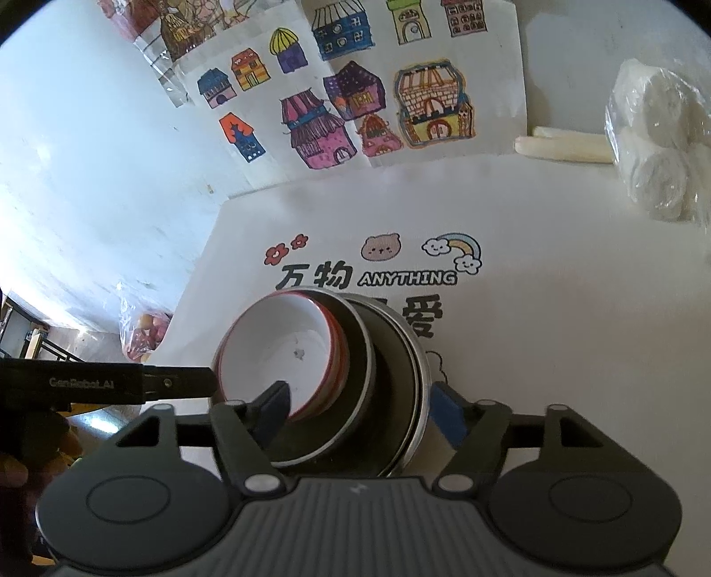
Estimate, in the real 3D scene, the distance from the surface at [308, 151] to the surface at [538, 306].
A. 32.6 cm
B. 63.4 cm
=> A. 32.6 cm
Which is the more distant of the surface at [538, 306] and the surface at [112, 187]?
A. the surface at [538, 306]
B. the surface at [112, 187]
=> B. the surface at [112, 187]
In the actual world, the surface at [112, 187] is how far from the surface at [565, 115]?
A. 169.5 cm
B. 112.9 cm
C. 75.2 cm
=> C. 75.2 cm
